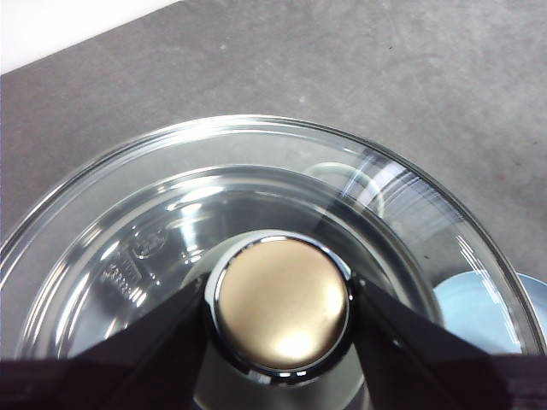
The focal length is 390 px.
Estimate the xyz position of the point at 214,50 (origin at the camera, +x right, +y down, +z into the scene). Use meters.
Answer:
(-0.095, -0.227, 0.572)

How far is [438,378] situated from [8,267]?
0.526 feet

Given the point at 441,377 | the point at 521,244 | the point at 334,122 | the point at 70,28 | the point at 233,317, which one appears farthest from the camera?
the point at 70,28

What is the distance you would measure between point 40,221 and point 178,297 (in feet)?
0.300

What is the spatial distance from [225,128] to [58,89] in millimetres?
424

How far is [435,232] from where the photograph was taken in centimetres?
18.7

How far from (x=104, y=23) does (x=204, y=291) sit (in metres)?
0.598

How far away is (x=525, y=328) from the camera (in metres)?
0.159

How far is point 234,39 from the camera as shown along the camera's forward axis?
0.589m

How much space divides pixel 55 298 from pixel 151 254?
0.137 feet

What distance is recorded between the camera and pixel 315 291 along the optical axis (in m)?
0.109

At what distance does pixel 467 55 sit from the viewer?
605mm

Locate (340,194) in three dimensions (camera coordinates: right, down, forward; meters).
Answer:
(0.030, -0.005, 0.192)

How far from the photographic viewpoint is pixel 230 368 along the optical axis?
0.373 ft

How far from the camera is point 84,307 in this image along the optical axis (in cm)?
16.8

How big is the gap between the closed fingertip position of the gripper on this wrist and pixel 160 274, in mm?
76

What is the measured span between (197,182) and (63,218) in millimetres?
59

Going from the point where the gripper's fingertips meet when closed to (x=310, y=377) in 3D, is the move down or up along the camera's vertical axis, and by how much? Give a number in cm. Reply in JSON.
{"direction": "down", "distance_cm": 1.9}

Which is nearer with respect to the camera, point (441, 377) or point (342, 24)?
point (441, 377)

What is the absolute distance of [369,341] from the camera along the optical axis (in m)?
0.111

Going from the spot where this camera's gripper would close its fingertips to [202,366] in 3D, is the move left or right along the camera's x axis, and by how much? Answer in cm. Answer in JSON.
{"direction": "left", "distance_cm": 2.3}

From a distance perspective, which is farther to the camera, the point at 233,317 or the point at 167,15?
the point at 167,15

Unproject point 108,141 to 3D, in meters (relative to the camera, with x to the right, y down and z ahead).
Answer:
(-0.204, -0.076, 0.463)

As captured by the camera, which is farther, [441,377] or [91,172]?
[91,172]

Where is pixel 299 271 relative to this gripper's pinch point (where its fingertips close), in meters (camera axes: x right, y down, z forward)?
(0.006, -0.008, -0.021)

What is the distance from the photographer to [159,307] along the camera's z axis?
103mm

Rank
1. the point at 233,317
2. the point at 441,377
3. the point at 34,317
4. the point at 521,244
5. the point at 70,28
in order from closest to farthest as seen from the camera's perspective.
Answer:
the point at 441,377 < the point at 233,317 < the point at 34,317 < the point at 521,244 < the point at 70,28
